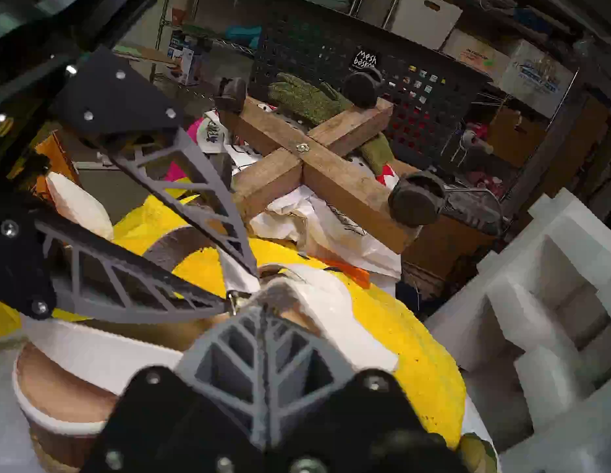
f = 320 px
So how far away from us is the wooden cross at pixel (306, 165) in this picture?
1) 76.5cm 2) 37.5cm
2
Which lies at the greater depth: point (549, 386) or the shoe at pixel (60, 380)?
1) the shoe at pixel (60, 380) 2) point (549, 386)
2
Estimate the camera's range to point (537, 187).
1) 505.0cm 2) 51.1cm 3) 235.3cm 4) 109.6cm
3
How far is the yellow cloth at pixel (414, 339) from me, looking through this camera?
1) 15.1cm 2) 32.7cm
2
